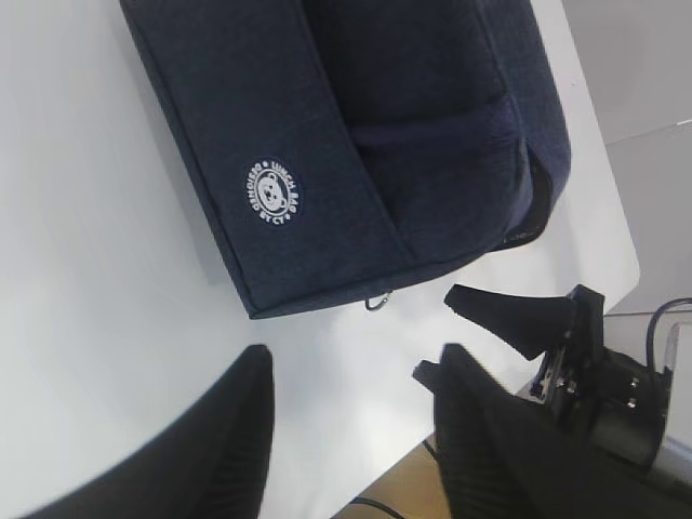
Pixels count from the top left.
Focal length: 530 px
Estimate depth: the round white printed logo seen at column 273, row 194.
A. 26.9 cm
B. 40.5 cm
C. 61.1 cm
A.
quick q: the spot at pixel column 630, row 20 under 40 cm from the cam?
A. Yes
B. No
B.
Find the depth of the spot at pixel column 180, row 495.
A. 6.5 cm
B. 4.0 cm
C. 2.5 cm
A.
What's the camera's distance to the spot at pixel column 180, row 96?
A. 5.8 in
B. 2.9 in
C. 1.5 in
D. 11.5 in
D.
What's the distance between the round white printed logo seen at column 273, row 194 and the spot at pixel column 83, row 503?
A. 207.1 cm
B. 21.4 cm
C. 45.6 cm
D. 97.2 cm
B.
